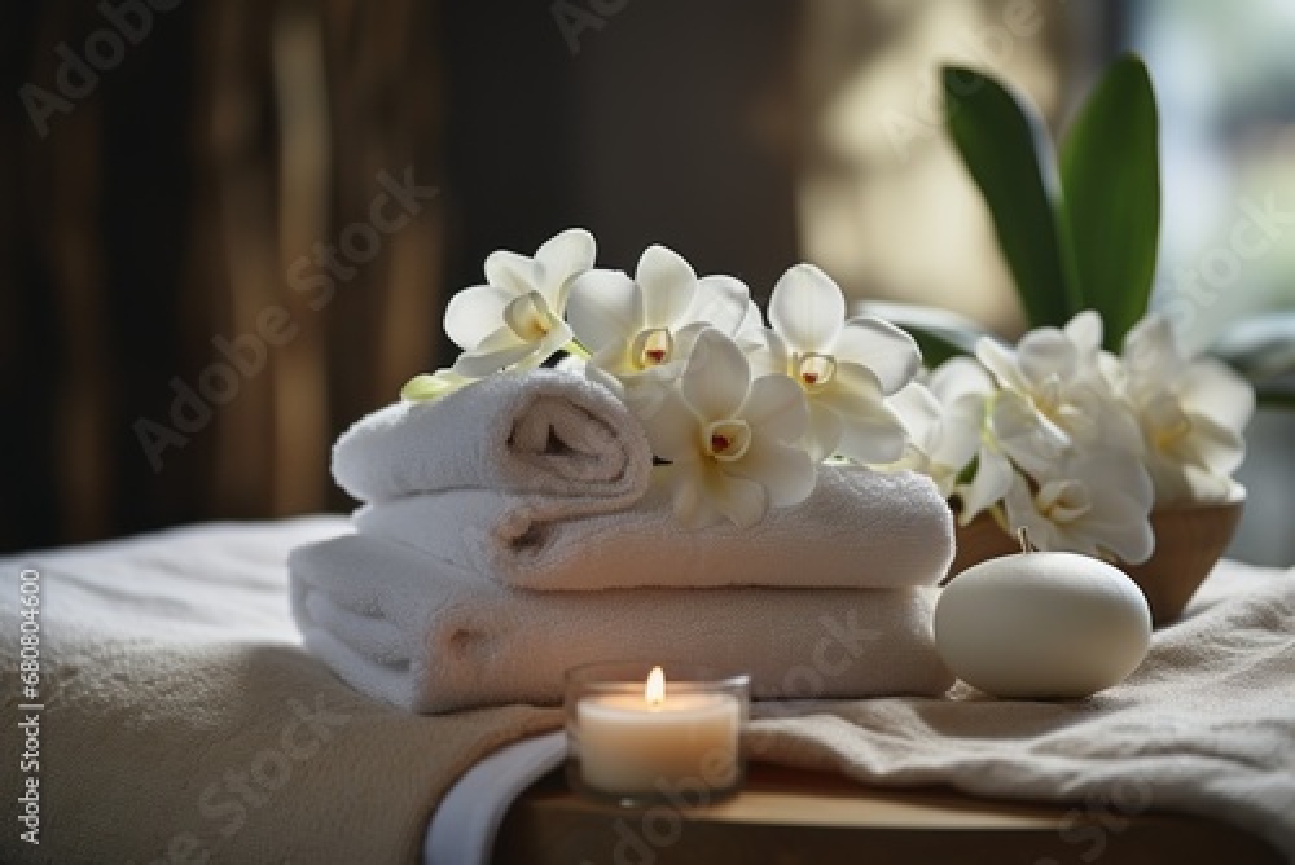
At what distance from the camera does the glass candle holder appear in millimetres?
About 901mm from the camera.
At what distance from the camera does the stack of white towels appear in millimetres?
About 983mm from the camera.
At what distance from the camera does the potted orchid plant appear in millimetres?
About 1140mm from the camera.
